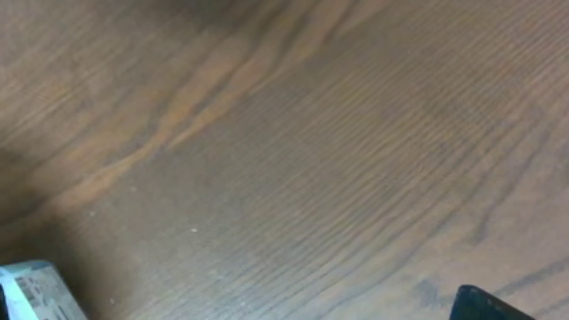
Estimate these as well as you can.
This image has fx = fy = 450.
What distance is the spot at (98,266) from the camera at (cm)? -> 32.6 cm
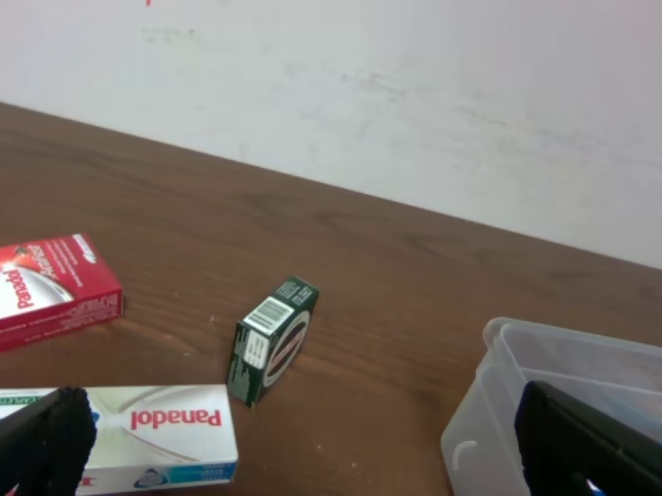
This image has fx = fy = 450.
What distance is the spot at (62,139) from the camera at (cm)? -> 50.8 cm
